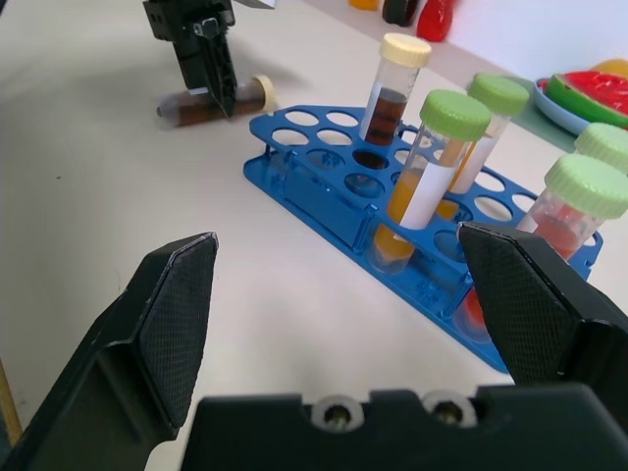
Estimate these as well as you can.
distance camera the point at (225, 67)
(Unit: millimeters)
319
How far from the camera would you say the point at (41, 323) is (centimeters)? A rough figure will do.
19
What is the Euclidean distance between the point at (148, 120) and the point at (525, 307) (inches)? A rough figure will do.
13
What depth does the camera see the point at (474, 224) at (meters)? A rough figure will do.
0.10
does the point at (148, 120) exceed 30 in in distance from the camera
No.
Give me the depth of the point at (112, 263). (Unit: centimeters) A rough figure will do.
22
